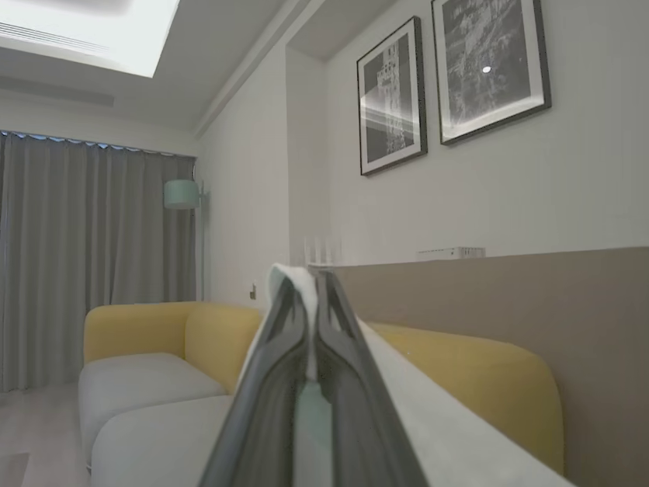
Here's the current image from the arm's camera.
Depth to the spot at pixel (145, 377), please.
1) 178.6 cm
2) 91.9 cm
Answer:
1)
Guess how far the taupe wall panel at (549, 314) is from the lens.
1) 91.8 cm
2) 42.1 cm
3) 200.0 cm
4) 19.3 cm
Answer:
1)
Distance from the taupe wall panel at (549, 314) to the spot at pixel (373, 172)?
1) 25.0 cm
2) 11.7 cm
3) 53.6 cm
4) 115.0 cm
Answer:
4)
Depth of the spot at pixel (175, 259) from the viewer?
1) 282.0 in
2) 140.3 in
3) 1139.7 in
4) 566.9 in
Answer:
2)
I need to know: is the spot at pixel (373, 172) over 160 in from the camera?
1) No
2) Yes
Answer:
1)
